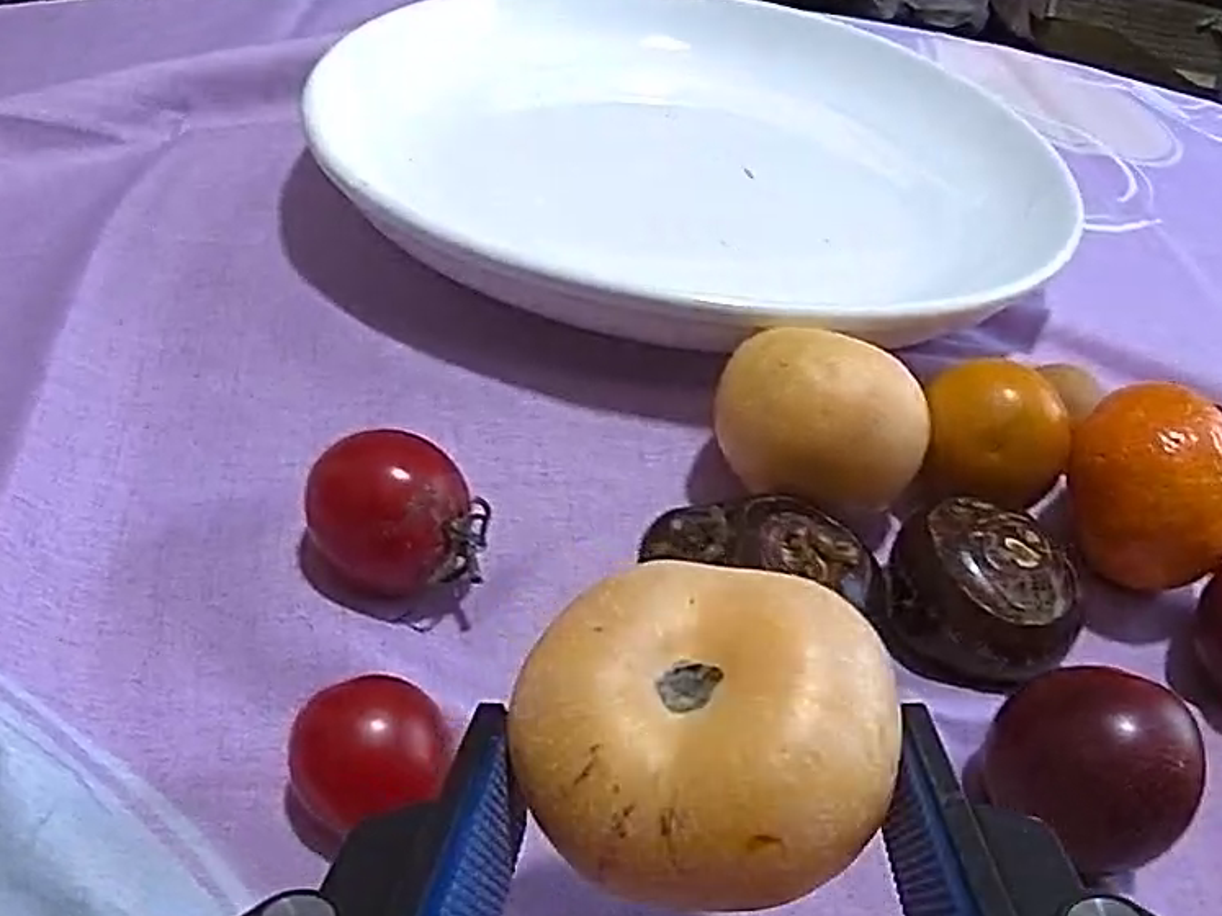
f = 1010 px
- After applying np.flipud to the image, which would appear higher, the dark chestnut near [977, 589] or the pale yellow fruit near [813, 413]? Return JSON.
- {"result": "the dark chestnut"}
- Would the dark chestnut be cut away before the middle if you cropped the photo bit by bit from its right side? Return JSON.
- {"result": "yes"}
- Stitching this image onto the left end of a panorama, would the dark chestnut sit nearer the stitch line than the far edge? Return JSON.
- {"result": "yes"}
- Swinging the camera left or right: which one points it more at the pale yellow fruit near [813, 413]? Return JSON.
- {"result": "right"}
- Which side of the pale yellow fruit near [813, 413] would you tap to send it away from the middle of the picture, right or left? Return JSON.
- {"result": "left"}
